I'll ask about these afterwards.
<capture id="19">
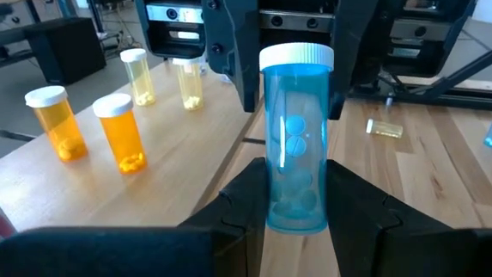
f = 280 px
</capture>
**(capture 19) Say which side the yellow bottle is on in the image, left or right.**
left

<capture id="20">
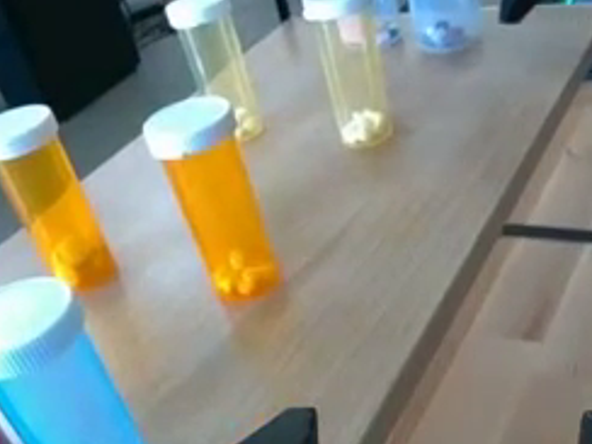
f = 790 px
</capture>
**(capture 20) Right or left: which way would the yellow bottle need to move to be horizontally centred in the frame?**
right

